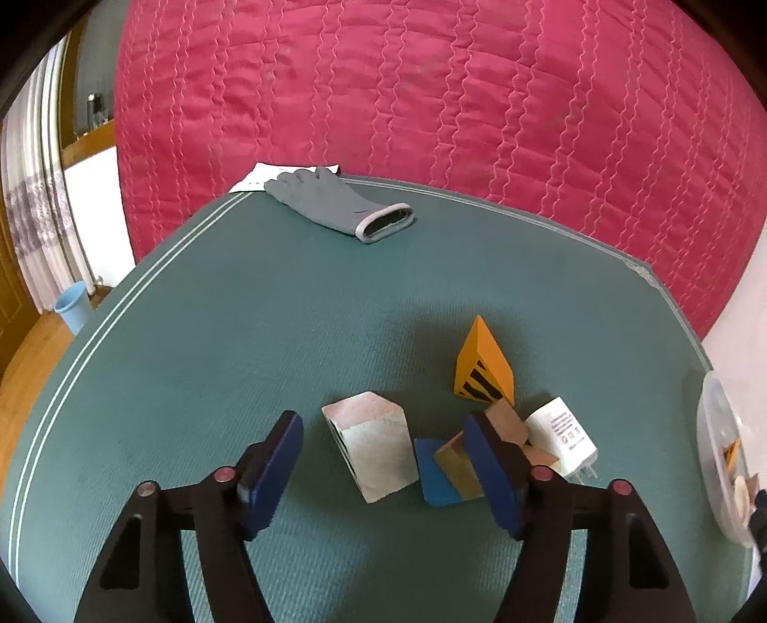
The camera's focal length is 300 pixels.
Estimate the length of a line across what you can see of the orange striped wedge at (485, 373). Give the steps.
Real size ≈ 4.1 cm
Endpoints: (482, 402), (490, 332)
Apparent size = √((490 - 482)² + (402 - 332)²) = 70 px
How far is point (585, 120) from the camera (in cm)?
29.5
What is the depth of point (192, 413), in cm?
13.8
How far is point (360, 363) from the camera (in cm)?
18.0
